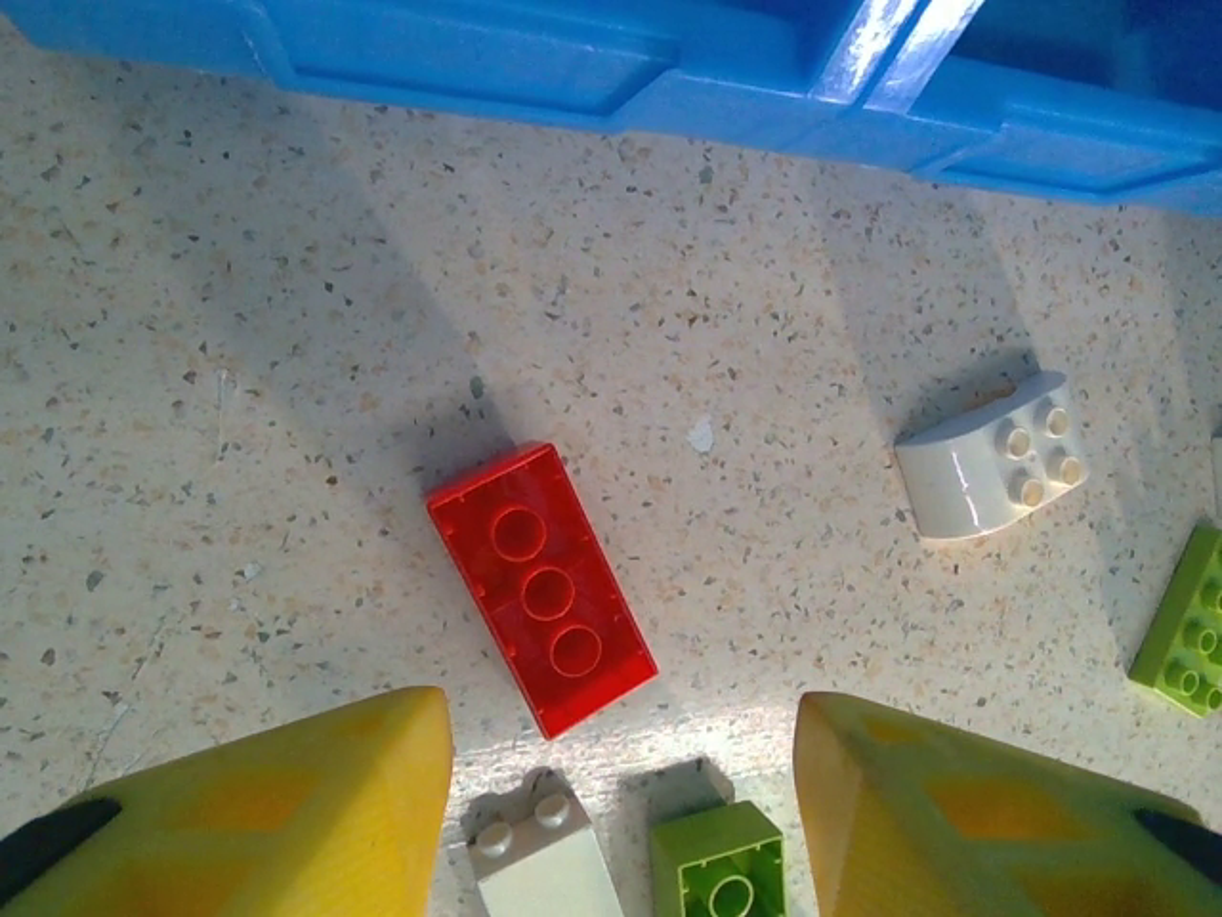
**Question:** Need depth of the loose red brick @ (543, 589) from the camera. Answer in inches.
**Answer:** Approx. 6.9 inches.

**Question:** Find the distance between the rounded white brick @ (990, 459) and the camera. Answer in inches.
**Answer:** Approx. 8.5 inches.

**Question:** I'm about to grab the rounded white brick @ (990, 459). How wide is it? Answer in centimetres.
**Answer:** Approx. 3.4 centimetres.

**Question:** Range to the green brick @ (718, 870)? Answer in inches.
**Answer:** Approx. 7.7 inches.

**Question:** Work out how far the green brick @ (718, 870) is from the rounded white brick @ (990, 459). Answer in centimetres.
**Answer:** Approx. 13.8 centimetres.

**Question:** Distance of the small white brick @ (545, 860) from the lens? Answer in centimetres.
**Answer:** Approx. 18.5 centimetres.

